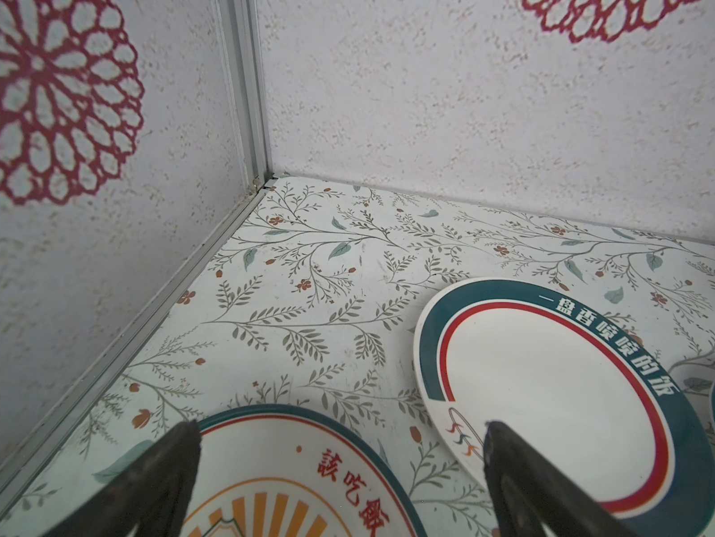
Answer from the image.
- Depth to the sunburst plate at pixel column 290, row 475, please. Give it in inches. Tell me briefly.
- Roughly 6.9 inches.
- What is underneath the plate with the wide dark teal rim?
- a floral-patterned surface
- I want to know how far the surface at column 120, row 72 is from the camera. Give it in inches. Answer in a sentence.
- The depth is 9.8 inches.
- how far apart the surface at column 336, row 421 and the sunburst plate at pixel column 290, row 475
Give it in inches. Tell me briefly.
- Approximately 1.5 inches.
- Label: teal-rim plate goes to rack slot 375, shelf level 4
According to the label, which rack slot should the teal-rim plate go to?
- rack slot 375
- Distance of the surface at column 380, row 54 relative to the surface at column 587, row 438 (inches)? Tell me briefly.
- roughly 15.1 inches
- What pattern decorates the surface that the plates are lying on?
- leafy vines with small flowers
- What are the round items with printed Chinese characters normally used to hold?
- food
